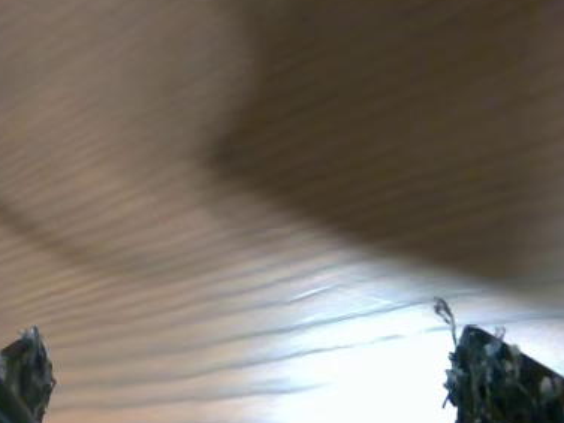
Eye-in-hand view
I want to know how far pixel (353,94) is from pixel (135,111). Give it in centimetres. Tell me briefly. They're about 7.1 cm apart.
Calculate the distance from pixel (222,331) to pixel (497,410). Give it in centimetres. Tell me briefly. That's roughly 8.9 cm.
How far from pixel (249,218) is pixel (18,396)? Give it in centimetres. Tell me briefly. approx 8.5 cm
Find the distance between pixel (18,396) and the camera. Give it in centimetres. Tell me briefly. The camera is 7.7 cm from pixel (18,396).
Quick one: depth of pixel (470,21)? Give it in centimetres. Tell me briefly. The depth is 12.7 cm.
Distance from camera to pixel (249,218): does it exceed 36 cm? No
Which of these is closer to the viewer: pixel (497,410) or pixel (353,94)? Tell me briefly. Closer: pixel (497,410)
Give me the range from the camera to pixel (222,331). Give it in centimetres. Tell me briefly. Somewhere near 15.5 cm.
